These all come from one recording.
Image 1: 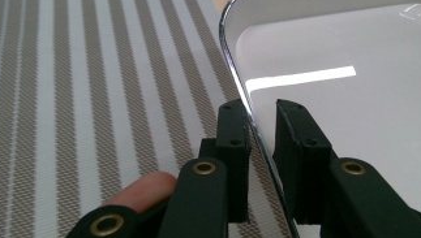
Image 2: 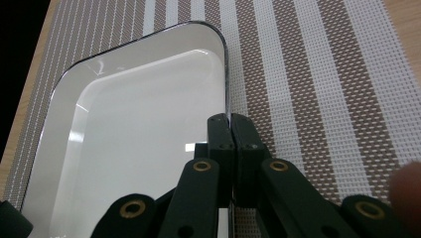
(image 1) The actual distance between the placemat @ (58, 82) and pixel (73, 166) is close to 7 cm.
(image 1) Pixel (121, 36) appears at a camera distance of 24 cm.
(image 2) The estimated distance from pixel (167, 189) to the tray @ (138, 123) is 5 cm.
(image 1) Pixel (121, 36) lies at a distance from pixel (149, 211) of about 20 cm.
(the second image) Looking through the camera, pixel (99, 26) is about 21 cm away.
